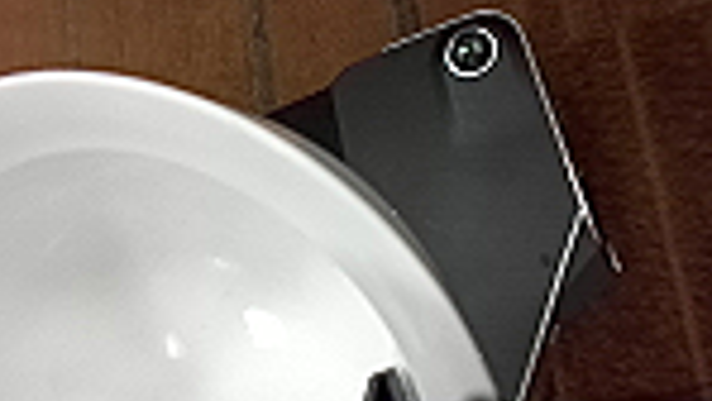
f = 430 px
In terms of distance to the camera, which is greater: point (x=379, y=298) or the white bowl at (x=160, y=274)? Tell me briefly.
The white bowl at (x=160, y=274) is more distant.
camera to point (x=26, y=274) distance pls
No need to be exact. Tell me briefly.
Estimated at 0.15 m.
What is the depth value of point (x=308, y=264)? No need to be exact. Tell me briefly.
It's roughly 0.15 m from the lens.
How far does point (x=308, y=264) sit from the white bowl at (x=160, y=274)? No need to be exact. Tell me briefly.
Just about 0.06 m.
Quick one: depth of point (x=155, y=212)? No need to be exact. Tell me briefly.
0.15 m.
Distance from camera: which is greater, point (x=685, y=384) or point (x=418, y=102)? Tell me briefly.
Looks like point (x=685, y=384).
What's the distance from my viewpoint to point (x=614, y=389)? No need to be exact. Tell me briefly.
Maybe 0.63 m.
